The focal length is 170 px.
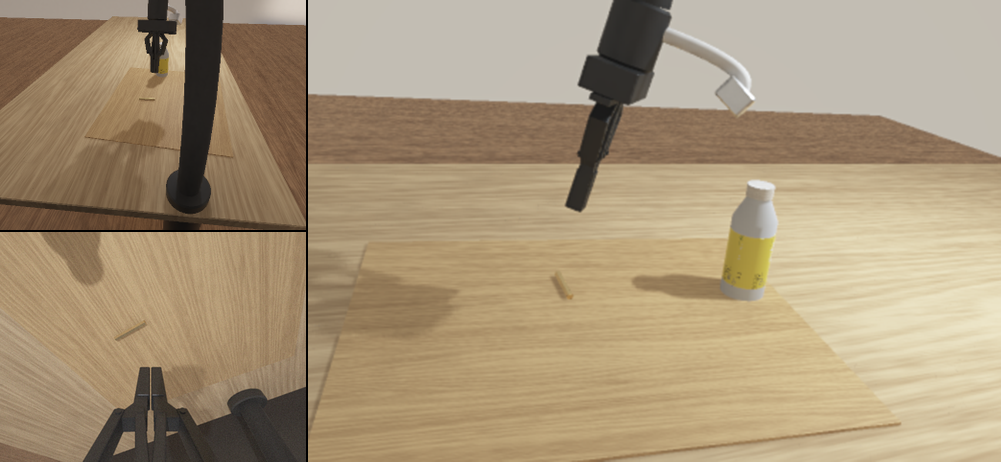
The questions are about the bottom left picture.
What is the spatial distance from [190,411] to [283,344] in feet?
0.848

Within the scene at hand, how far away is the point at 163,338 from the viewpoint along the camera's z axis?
27.7 cm

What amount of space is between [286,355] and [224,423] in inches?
13.48

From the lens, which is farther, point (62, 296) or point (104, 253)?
point (62, 296)

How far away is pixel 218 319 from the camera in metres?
0.266

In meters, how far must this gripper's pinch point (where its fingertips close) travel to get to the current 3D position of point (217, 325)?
0.159

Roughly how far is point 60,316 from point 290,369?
464mm

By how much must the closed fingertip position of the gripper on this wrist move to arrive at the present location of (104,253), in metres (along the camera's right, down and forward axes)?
(-0.053, -0.133, 0.019)

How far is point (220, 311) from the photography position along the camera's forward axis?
0.257 metres

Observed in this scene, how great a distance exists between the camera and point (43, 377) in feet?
0.999

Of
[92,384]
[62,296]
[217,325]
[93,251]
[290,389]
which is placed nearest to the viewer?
[93,251]

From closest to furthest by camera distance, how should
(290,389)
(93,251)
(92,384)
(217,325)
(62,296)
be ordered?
(93,251) → (62,296) → (217,325) → (92,384) → (290,389)

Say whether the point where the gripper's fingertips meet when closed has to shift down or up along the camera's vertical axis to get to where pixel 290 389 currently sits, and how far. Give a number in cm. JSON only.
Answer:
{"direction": "down", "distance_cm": 8.1}

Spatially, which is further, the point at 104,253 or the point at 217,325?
the point at 217,325

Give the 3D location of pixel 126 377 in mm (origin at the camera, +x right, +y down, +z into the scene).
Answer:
(-52, 59, 325)

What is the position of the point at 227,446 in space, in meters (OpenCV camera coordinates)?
(0.234, 0.311, 0.532)

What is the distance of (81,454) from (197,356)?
1.628ft

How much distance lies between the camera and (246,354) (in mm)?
323

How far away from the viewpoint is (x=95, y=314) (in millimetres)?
237

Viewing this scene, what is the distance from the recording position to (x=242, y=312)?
26.2 centimetres

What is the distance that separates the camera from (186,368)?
32.9 cm

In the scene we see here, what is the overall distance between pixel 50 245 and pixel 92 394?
10.54 inches

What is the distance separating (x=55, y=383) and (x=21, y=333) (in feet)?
0.374

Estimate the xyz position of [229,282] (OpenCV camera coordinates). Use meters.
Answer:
(0.103, -0.088, 0.229)

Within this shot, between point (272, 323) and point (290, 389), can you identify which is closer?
point (272, 323)

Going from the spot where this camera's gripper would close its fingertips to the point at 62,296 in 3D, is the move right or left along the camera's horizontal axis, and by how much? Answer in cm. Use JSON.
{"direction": "left", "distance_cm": 11.4}

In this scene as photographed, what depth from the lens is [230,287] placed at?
23.4cm
